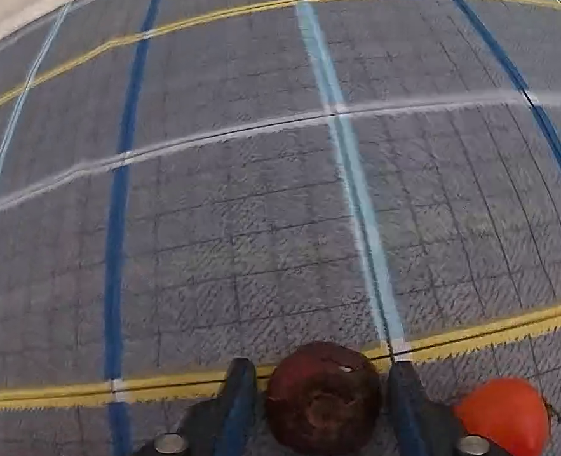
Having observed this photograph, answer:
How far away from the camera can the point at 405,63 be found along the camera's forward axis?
175 millimetres

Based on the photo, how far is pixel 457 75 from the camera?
6.64 inches

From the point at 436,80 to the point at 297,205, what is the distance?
95 millimetres

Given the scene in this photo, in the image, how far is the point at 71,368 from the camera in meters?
0.132

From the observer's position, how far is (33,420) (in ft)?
0.407

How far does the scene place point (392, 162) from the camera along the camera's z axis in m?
0.150

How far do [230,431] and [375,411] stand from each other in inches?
1.65

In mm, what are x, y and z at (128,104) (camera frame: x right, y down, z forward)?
(-81, -67, 191)

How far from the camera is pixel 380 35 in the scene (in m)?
0.187

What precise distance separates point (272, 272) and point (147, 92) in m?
0.125

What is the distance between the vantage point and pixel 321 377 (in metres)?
0.096

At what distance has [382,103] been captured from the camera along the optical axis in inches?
6.48

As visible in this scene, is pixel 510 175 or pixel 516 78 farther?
pixel 516 78

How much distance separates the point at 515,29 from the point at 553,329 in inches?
7.10

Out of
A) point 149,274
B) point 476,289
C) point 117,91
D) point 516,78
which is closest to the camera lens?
point 476,289

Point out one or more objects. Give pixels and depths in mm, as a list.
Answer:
- plaid cloth (255, 194): 152 mm
- red fruit (506, 420): 82 mm
- dark brown fruit (323, 407): 95 mm

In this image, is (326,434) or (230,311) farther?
(230,311)

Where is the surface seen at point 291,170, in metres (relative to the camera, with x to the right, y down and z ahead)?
(0.004, -0.023, 0.155)
